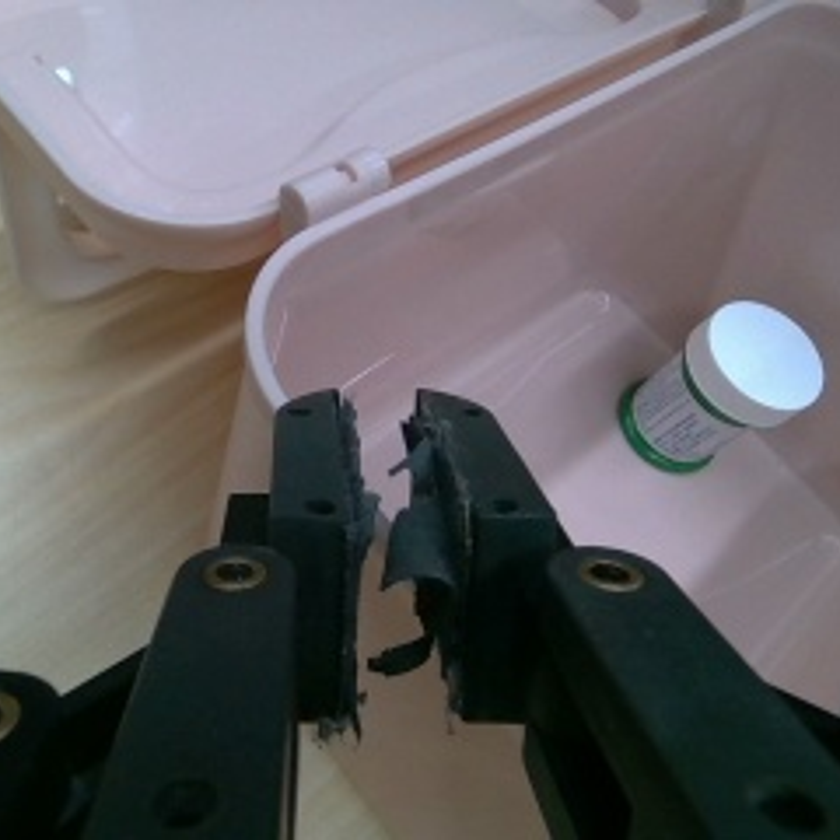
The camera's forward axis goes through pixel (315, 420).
The camera defines the axes x right, y down, z forward. What's the position of the lid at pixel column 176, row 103 relative to it in mm?

-34, -77, 184

Taking the camera as the origin, where is the small bottle? Express it as x, y, z in mm along x right, y down, z forward.

133, -14, 235

